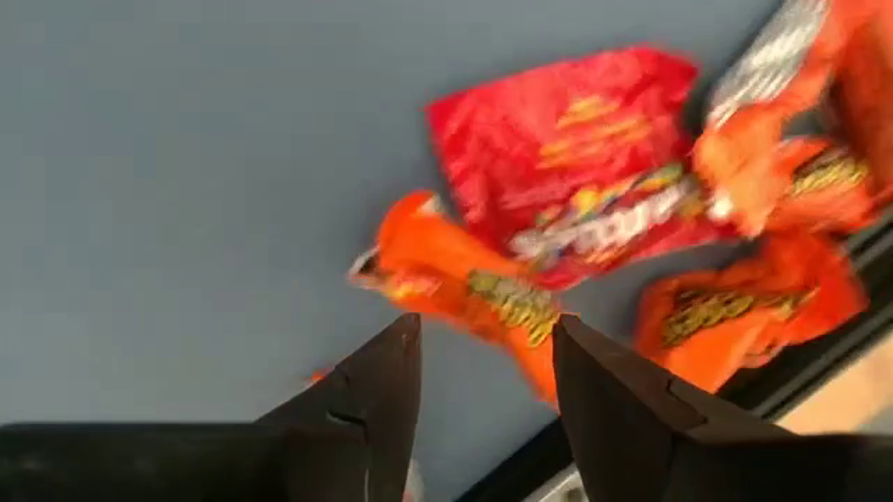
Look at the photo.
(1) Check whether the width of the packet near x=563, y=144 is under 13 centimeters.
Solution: Yes.
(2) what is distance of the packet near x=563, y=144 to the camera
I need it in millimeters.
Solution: It's 119 millimeters away.
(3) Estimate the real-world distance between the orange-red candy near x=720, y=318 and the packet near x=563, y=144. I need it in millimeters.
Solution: Around 75 millimeters, point to point.
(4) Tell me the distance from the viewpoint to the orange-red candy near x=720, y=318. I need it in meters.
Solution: Roughly 0.14 meters.
